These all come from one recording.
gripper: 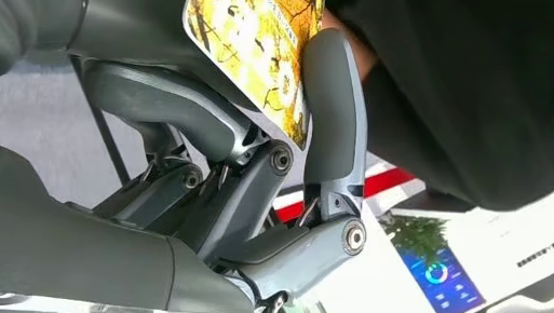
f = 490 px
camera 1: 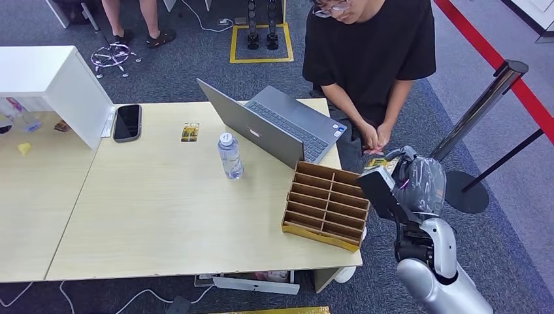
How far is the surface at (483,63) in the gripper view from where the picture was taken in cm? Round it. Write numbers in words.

fifty-six centimetres

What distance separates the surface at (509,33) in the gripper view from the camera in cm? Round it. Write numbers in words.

fifty-five centimetres

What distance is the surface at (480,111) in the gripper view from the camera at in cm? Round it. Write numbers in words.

fifty-seven centimetres

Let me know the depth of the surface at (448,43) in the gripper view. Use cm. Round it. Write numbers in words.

fifty-nine centimetres

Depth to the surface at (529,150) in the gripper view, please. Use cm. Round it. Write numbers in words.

fifty-five centimetres

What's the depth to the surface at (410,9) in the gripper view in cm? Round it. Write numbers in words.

sixty-two centimetres

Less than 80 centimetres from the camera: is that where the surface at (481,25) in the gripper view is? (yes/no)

yes

